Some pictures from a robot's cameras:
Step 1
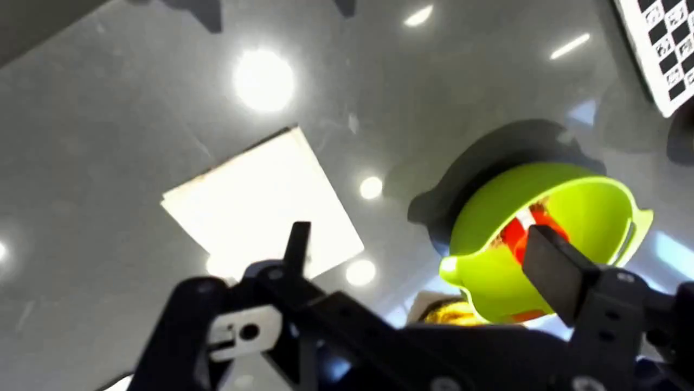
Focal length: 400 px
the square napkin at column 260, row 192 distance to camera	14.2in
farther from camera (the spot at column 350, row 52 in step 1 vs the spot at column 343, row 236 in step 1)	The spot at column 343, row 236 in step 1
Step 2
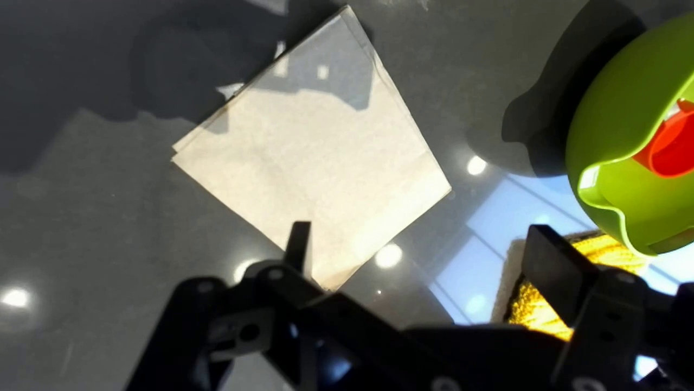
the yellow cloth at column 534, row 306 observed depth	16.3in
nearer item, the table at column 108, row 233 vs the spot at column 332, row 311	The spot at column 332, row 311
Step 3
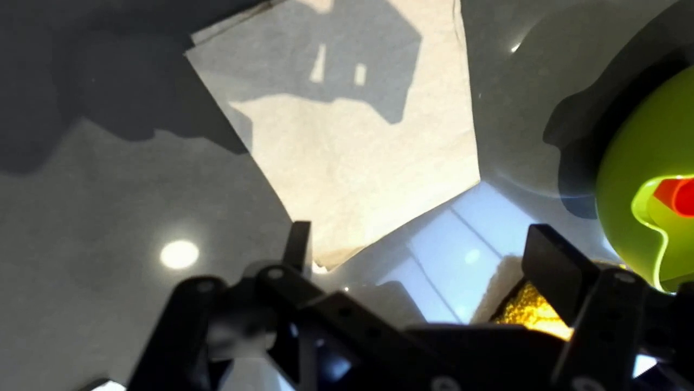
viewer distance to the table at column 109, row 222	8.0in
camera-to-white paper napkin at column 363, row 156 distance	9.5in
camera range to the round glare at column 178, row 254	9.0in
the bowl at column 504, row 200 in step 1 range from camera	14.2in
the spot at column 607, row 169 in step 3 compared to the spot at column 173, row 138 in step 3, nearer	The spot at column 173, row 138 in step 3
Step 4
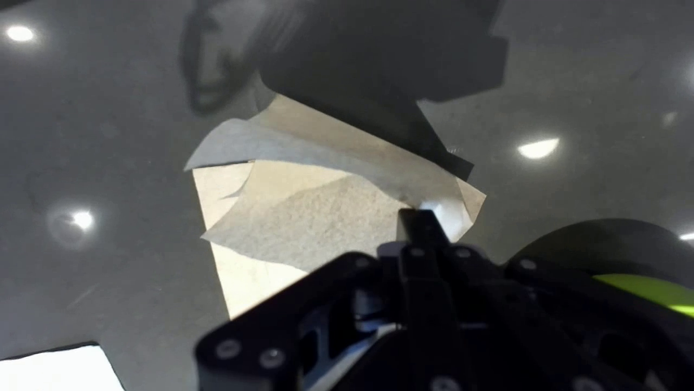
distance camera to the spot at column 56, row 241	13.7in
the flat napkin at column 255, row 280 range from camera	13.9in
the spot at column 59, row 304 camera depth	14.6in
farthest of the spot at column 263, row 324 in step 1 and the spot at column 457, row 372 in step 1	The spot at column 263, row 324 in step 1
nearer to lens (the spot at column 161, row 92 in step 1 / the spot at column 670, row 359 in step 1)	The spot at column 670, row 359 in step 1
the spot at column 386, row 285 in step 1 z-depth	18.6in
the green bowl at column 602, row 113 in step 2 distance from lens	10.6in
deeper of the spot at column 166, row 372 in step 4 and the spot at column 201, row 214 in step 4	The spot at column 166, row 372 in step 4
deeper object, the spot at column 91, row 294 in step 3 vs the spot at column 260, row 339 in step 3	The spot at column 91, row 294 in step 3
